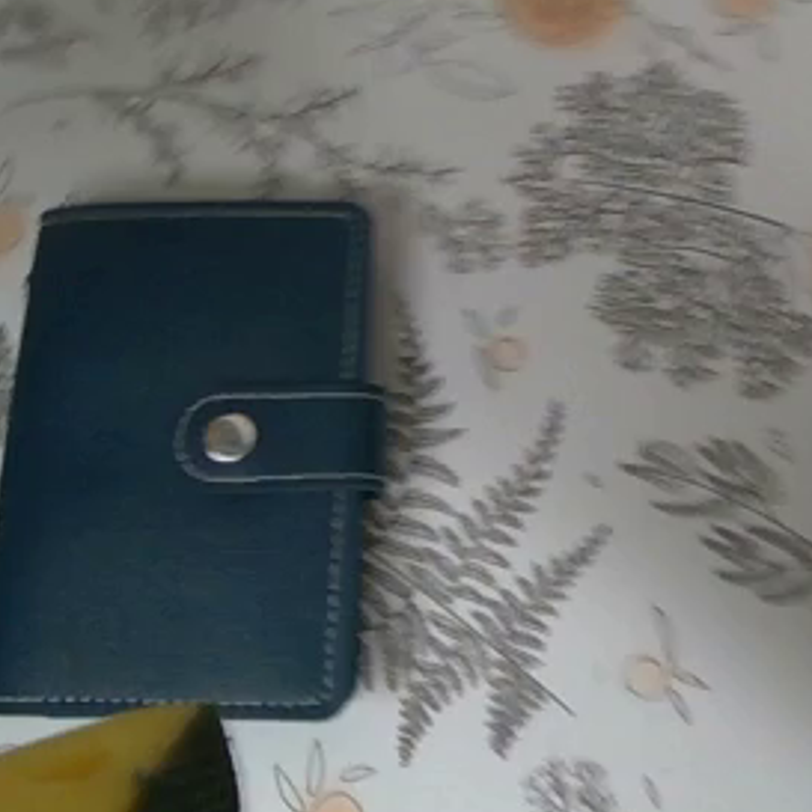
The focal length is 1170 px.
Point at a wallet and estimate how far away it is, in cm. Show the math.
Pixel: (191, 450)
Endpoints: (8, 439), (380, 483)
Apparent size = √((380 − 8)² + (483 − 439)²) = 375 px
Physical size ≈ 7.8 cm
Distance = focal length × physical size ÷ apparent size = 1170 × 7.8 ÷ 375 = 24.3 cm
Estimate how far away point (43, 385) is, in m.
0.238
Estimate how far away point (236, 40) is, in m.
0.283
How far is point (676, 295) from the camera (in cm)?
25.5
